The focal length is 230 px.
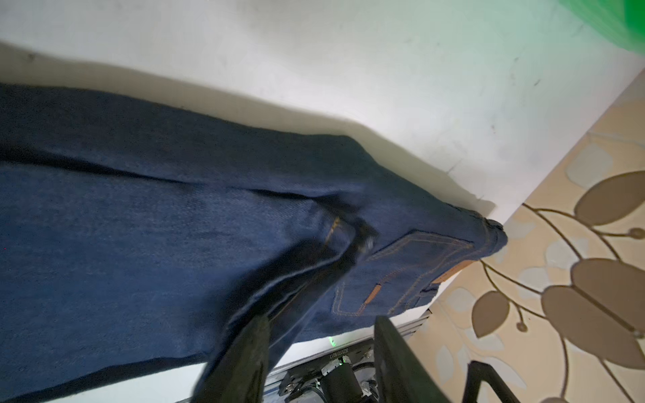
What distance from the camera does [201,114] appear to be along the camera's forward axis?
105 millimetres

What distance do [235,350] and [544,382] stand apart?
61.7 centimetres

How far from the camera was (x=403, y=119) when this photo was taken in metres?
0.170

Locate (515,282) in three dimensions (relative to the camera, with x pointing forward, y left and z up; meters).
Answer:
(0.475, -0.410, -0.162)

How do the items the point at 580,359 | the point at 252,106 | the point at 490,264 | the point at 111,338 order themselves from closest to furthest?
the point at 252,106, the point at 111,338, the point at 580,359, the point at 490,264

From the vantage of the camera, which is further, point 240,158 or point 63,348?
point 63,348

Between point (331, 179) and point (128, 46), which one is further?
point (331, 179)

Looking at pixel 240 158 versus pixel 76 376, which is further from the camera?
pixel 76 376

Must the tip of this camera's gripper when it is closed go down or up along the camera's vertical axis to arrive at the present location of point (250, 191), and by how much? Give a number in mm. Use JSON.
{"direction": "up", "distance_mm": 55}

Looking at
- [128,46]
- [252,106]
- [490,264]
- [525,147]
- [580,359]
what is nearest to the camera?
[128,46]

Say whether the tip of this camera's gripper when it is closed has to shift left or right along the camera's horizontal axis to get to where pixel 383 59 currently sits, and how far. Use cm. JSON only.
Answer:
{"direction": "right", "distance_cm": 3.8}

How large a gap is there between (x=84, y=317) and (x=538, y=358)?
2.163 feet

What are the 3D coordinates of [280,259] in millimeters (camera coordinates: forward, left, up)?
(164, 30, -40)

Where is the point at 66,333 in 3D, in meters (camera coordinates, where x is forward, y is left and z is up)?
(0.126, 0.143, -0.069)

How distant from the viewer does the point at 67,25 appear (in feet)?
0.258

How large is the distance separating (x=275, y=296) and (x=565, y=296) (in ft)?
1.824

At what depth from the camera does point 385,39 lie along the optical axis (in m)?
0.131

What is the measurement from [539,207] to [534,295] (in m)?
0.167

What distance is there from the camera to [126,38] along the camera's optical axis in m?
0.086

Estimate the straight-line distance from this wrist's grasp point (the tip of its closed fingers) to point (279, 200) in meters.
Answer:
0.065

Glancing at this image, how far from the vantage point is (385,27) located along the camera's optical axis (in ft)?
0.416

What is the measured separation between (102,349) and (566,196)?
27.11 inches

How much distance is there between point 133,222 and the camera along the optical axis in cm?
10.0

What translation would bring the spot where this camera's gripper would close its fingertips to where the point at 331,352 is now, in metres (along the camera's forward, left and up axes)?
(0.297, -0.016, -0.196)

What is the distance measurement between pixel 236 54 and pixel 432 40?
0.402 feet

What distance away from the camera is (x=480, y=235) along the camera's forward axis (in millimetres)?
277

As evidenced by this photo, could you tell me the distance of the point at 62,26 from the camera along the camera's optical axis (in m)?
0.078
